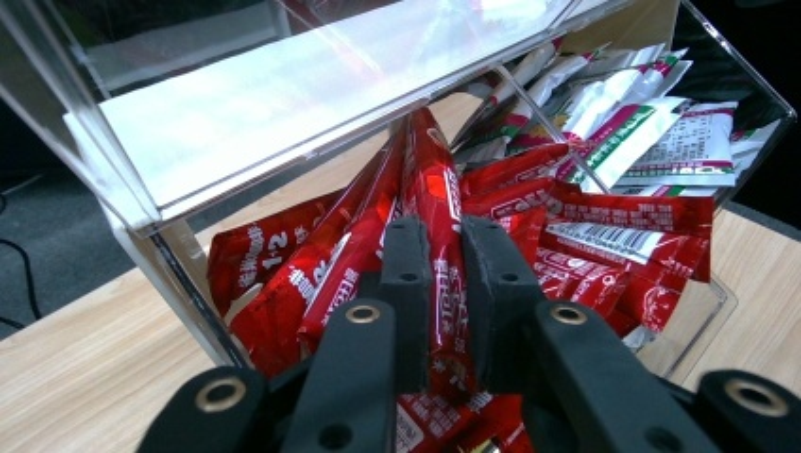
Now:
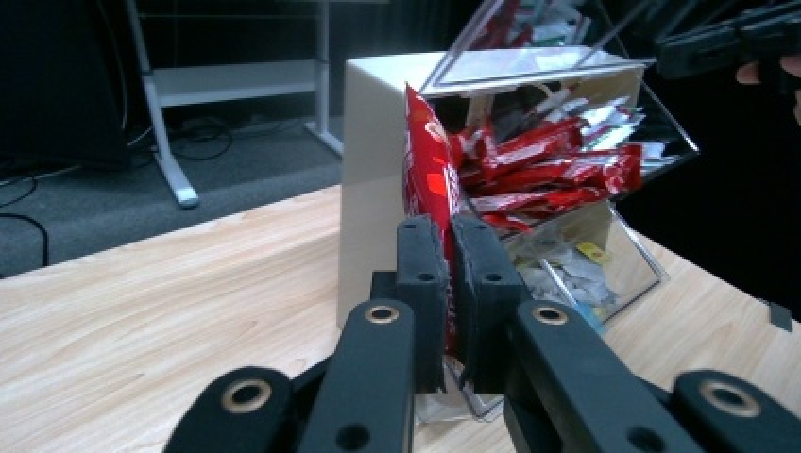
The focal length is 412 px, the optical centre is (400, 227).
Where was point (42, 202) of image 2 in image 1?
[16, 220]
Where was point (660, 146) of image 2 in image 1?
[723, 121]
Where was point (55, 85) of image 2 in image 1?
out of view
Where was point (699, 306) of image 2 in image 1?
[768, 288]
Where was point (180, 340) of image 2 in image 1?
out of view
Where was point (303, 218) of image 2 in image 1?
hidden
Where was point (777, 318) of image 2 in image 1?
out of view
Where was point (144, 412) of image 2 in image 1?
out of view
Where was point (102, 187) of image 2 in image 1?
[74, 192]
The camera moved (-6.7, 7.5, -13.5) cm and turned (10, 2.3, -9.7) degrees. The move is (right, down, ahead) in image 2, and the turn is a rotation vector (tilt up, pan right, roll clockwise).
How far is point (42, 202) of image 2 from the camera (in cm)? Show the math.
In image 1: (16, 220)
Lens distortion: small
Without the rotation = (16, 220) rotated by (-10, -2.3, 9.7) degrees = (-15, 224)
Disparity in x = -15 - 42 = -57 px
Pixels from centre = -15 - 400 = -415 px
Depth = (focal length × move right - pixels from centre × move ahead) / disparity = (412 × (-6.7) - (-415) × (-13.5)) / (-57) = (-2760.4 - 5602.5) / (-57) = -8362.9 / (-57) = 146.7 cm
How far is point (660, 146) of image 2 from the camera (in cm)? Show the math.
In image 1: (723, 121)
Lens distortion: small
Without the rotation = (723, 121) rotated by (-10, -2.3, 9.7) degrees = (698, 248)
Disparity in y = 248 - 146 = 102 px
Pixels from centre = 248 - 227 = 21 px
Depth = (focal length × move down - pixels from centre × move ahead) / disparity = (412 × 7.5 - 21 × (-13.5)) / 102 = (3090 - (-283.5)) / 102 = 3373.5 / 102 = 33.1 cm
